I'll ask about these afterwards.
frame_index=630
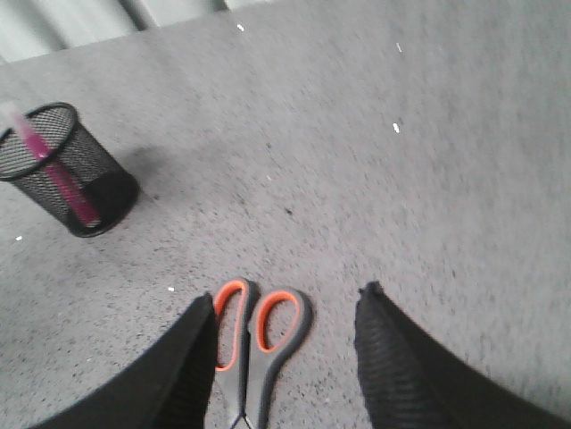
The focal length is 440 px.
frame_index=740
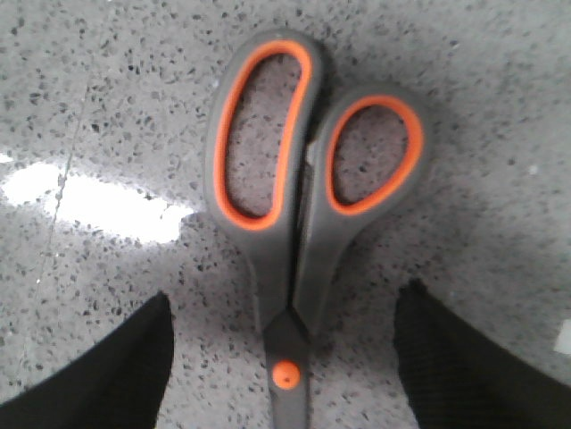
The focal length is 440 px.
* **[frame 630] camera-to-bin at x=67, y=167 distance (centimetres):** 38
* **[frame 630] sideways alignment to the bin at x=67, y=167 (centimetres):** 19 left
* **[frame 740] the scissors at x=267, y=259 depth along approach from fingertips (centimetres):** 4
